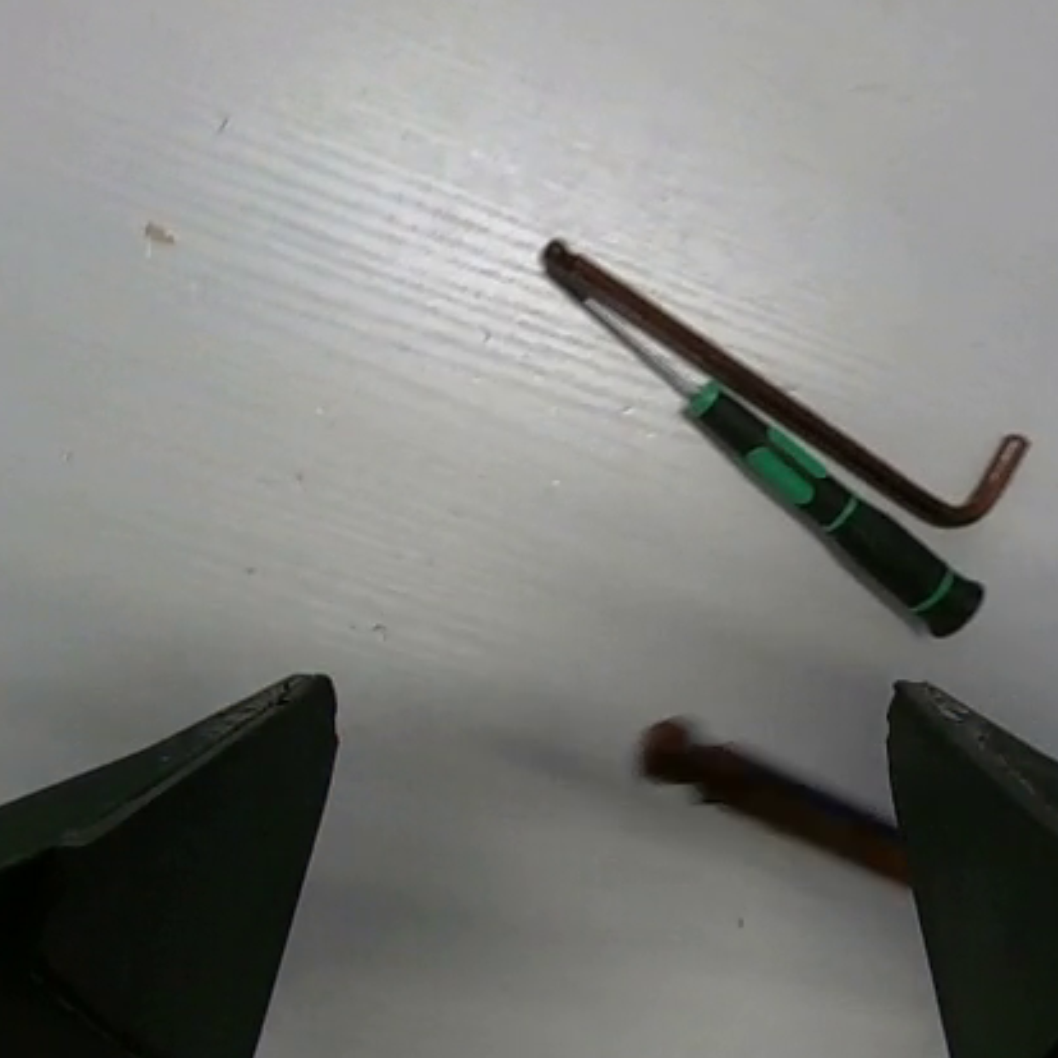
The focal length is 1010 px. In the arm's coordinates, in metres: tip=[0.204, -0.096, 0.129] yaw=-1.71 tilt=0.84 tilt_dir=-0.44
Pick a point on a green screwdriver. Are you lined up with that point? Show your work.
Green screwdriver: pixel (944, 599)
Where the gripper would land if it went straight down: (482, 613)
Error right in the image ≈ 0.124 m
Error up in the image ≈ 0.002 m
Image right, in the arm's axes = (cos(yaw), sin(yaw)) = (cos(-1.71), sin(-1.71)) = (-0.139, -0.990)
Image up, in the arm's axes = (-sin(yaw), cos(yaw)) = (0.990, -0.139)
Move = error right × image right + error up × image up = 0.124 × (-0.139, -0.990) + 0.002 × (0.990, -0.139) = (-0.015, -0.123) m
Target = tip + move = (0.204, -0.096) + (-0.015, -0.123) = (0.189, -0.219) m
Length of the move = √((-0.015)² + (-0.123)²) = 0.124 m
Lined up (within 0.02 m)? 0.124 ≥ 0.02, so no
